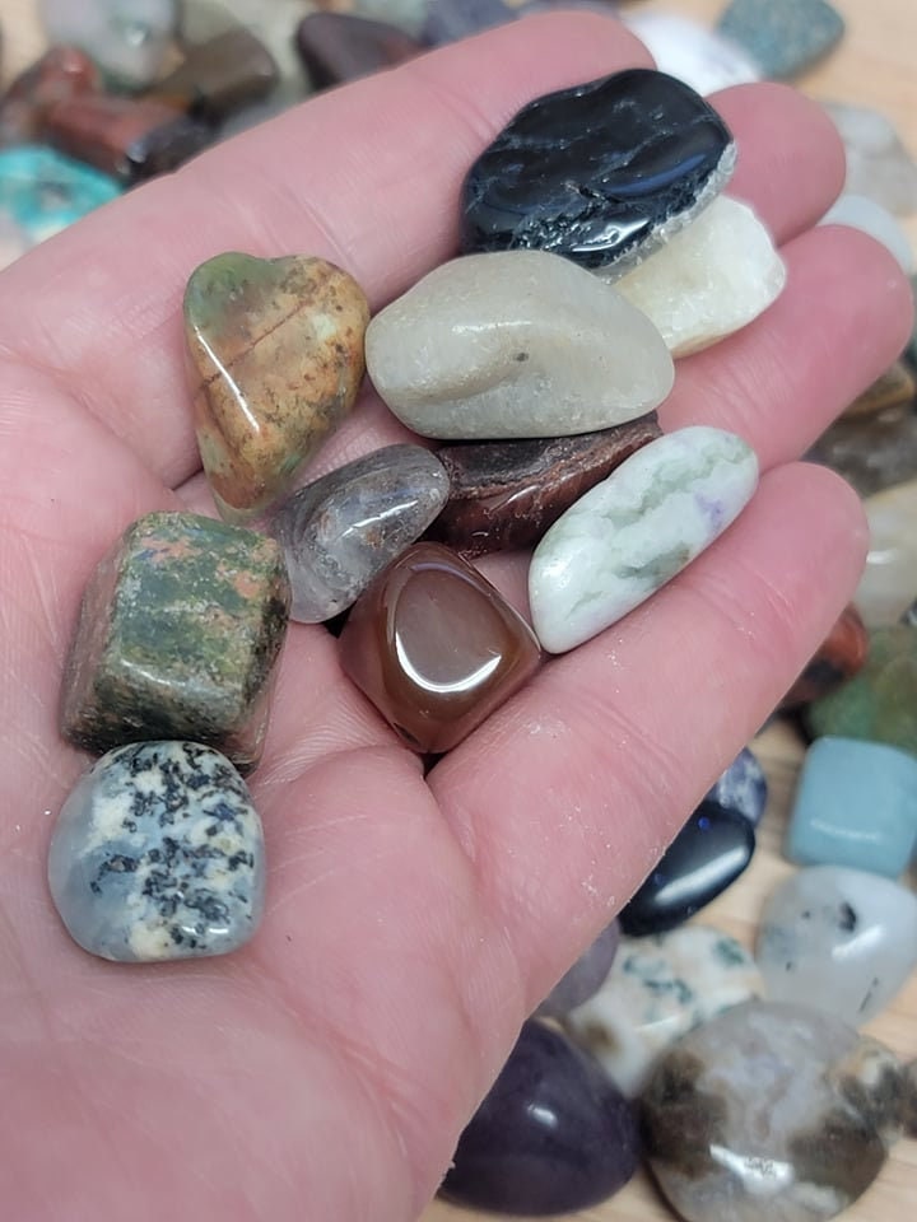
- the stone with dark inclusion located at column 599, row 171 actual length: 0.031 m
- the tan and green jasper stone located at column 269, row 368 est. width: 0.018 m
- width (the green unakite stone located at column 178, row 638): 0.020 m
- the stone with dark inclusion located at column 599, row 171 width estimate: 0.021 m
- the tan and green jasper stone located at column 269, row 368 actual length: 0.029 m
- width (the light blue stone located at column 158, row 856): 0.020 m
